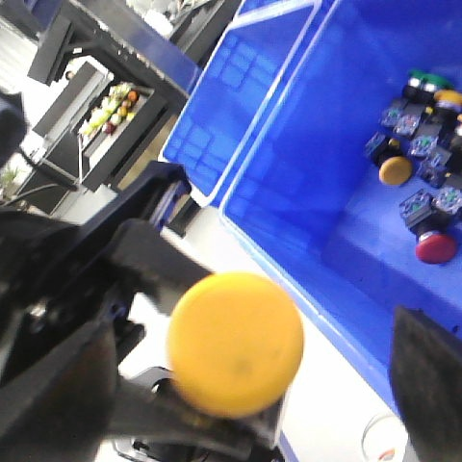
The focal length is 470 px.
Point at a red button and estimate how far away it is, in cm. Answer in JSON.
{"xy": [440, 247], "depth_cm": 46.4}
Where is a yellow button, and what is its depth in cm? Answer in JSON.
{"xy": [234, 336], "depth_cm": 12.8}
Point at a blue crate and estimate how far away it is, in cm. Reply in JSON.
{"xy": [307, 204], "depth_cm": 62.2}
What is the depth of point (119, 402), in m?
0.16
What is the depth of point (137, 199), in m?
0.21
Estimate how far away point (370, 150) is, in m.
0.60
